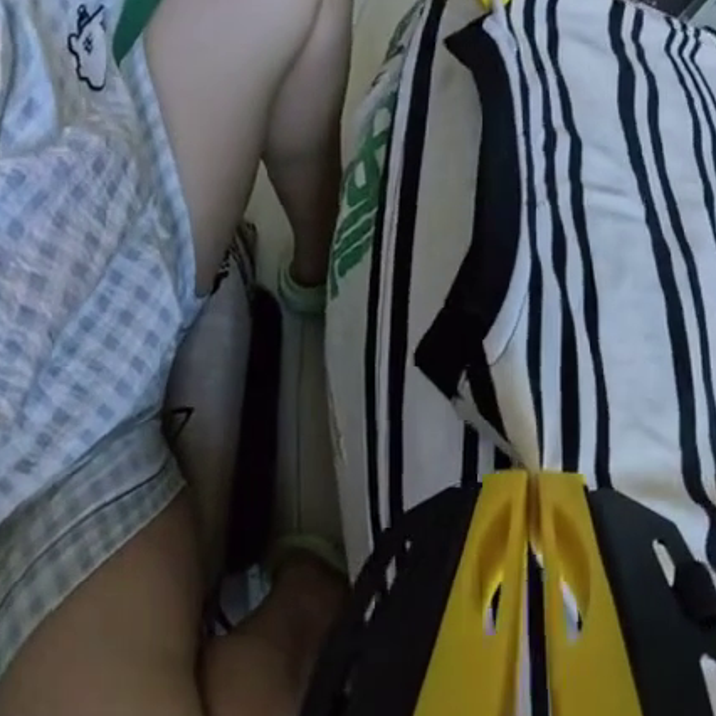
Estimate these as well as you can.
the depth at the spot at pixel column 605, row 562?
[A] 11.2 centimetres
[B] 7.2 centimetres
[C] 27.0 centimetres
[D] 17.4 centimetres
B
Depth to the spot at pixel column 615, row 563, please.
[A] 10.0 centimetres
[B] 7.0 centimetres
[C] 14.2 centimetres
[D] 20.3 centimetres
B
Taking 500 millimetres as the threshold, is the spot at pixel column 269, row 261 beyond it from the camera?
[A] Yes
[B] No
A
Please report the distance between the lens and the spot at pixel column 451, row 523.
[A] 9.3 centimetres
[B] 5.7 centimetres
A
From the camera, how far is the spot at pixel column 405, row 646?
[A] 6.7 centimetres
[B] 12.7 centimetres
A
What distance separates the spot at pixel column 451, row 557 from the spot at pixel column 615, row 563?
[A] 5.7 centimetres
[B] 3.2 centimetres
B
